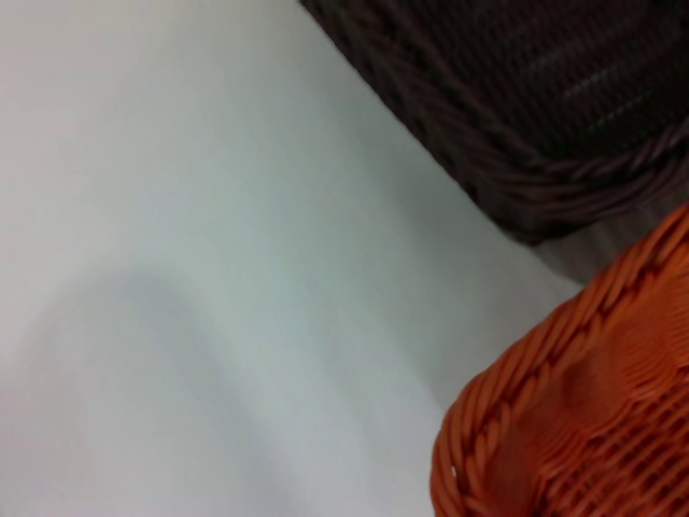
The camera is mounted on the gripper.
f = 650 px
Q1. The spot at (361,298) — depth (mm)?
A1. 286 mm, roughly.

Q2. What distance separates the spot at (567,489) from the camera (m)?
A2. Estimated at 0.246 m.

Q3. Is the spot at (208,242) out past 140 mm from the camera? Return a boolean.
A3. true

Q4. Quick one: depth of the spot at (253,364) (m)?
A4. Its depth is about 0.279 m.

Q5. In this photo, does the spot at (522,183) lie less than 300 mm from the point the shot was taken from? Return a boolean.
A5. true

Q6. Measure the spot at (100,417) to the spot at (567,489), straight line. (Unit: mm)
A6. Straight line: 190 mm.

